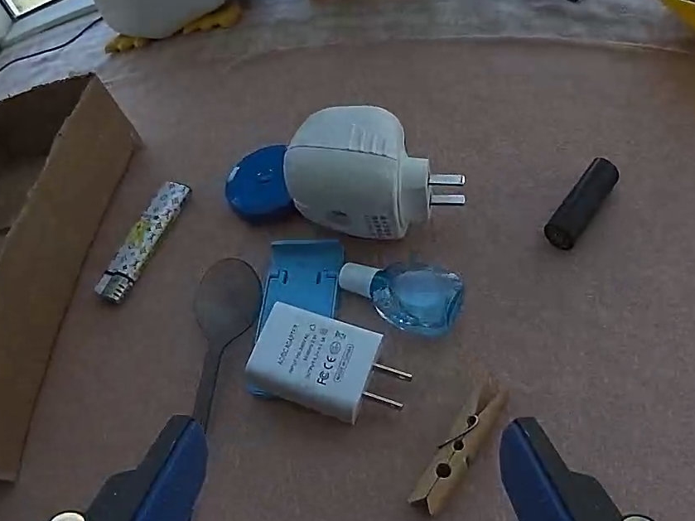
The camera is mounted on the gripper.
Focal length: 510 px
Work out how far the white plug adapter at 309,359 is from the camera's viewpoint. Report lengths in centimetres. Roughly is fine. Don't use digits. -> Nineteen centimetres
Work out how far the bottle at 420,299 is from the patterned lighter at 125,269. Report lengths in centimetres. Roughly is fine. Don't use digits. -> Sixteen centimetres
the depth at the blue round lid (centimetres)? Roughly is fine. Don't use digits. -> Twenty-seven centimetres
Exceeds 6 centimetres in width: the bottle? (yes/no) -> No
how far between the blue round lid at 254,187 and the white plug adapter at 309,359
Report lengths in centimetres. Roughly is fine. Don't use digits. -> Twelve centimetres
